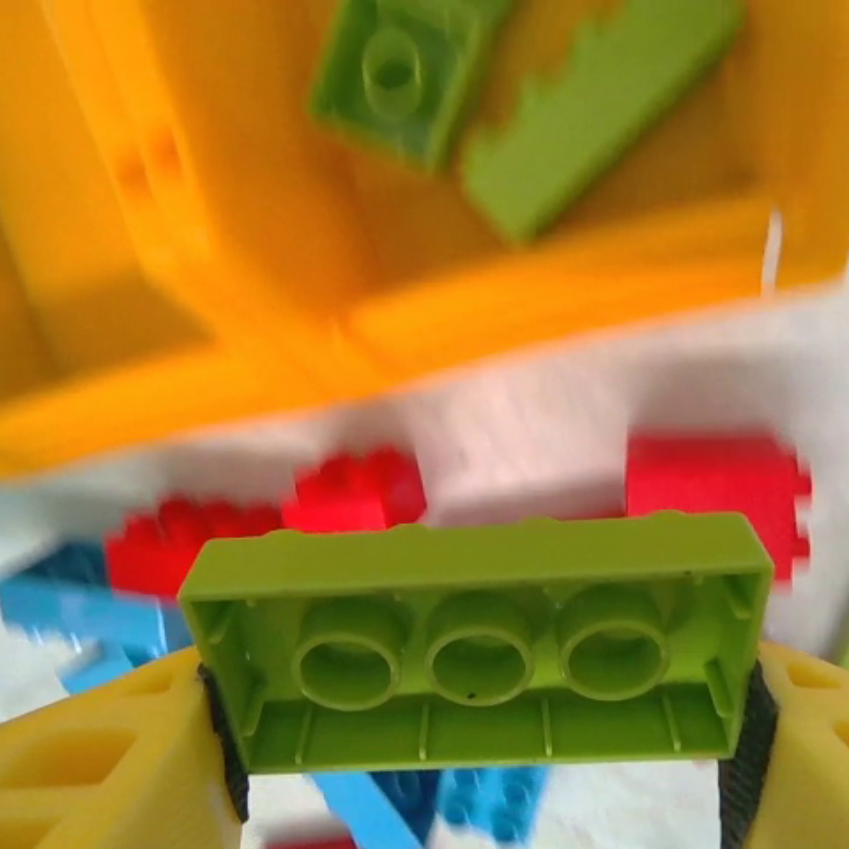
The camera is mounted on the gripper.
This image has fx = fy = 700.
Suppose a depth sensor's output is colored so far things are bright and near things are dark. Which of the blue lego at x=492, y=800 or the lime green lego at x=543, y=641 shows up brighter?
the blue lego
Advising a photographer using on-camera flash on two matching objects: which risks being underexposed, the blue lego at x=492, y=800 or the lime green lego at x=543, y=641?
the blue lego
